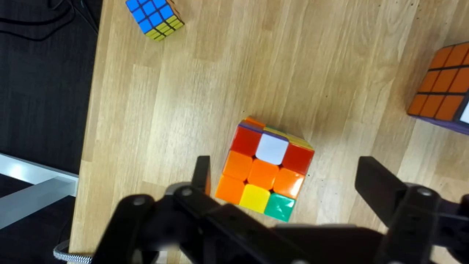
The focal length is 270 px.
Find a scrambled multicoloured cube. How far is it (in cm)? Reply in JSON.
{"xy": [269, 158], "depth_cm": 16.9}
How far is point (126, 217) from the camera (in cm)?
9.8
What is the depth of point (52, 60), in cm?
103.5
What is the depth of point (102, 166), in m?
0.256
